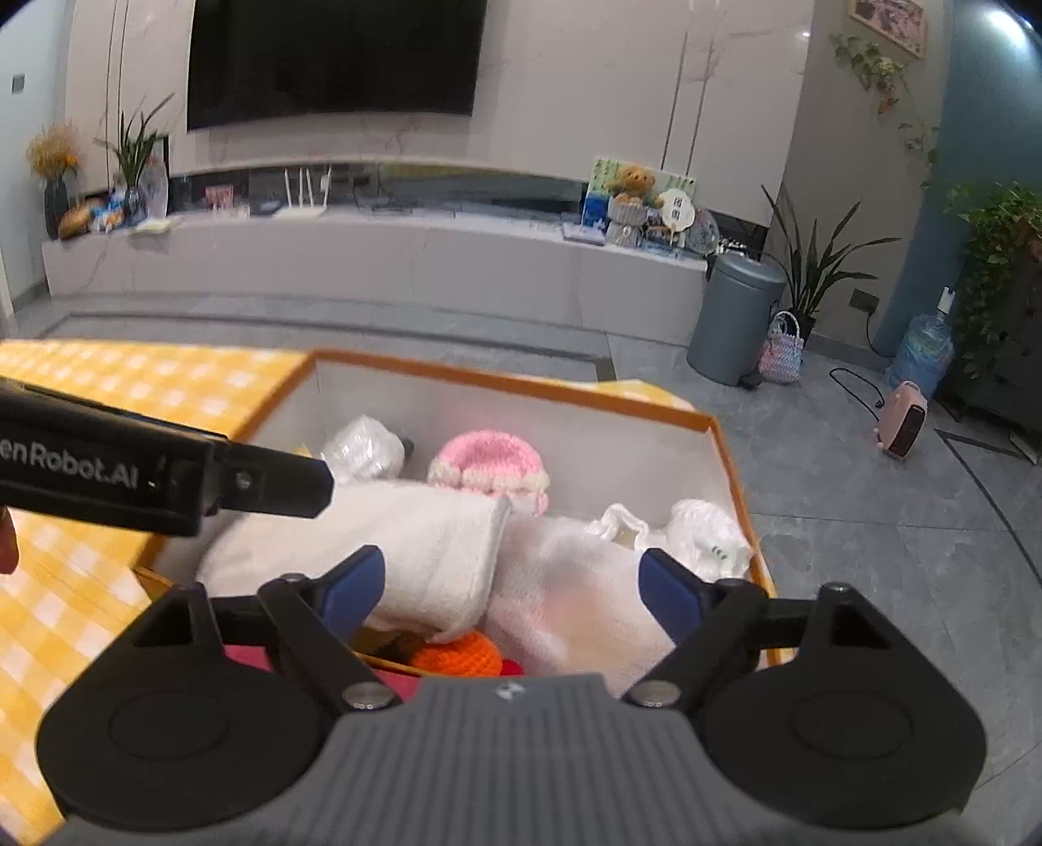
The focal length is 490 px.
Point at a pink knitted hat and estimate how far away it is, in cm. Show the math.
Pixel: (488, 469)
Edges: (440, 450), (549, 482)
Size in pixels = √((549 − 440)² + (482 − 450)²) = 114 px
Actual size ≈ 7.8 cm
Distance from the camera = focal length × actual size / size in pixels = 490 × 7.8 / 114 = 33.5 cm
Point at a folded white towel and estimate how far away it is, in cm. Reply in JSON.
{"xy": [404, 552], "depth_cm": 20.4}
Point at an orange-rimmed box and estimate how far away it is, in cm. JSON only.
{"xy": [514, 384], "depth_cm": 32.4}
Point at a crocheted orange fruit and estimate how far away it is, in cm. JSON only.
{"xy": [456, 651], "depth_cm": 19.5}
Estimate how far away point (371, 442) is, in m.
0.325
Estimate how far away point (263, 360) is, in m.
0.517
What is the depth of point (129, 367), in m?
0.478
